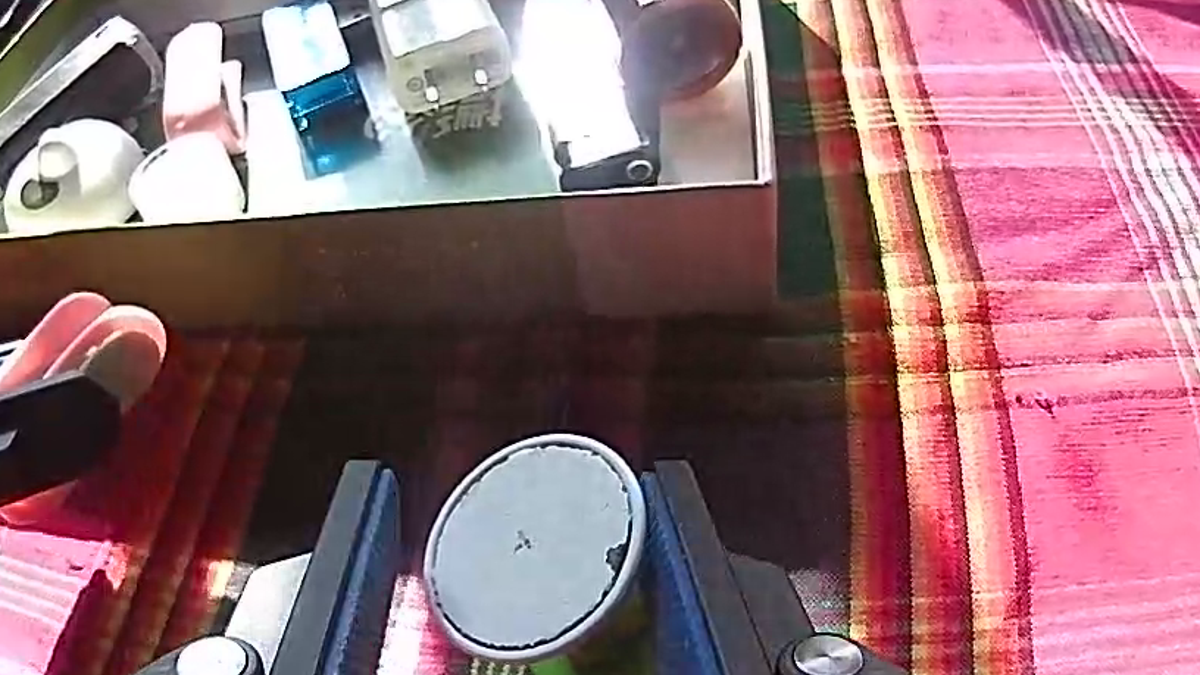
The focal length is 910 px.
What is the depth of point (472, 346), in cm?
18.6
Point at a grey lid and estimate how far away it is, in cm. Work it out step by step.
Position in the image: (533, 550)
Edges: (446, 630), (624, 463)
Size in pixels = √((624 − 446)² + (630 − 463)²) = 244 px
Physical size ≈ 3.0 cm
Depth = focal length × physical size / size in pixels = 910 × 3.0 / 244 = 11.2 cm
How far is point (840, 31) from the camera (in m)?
0.23
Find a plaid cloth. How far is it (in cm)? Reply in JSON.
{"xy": [1178, 365], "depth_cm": 13.9}
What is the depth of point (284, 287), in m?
0.19
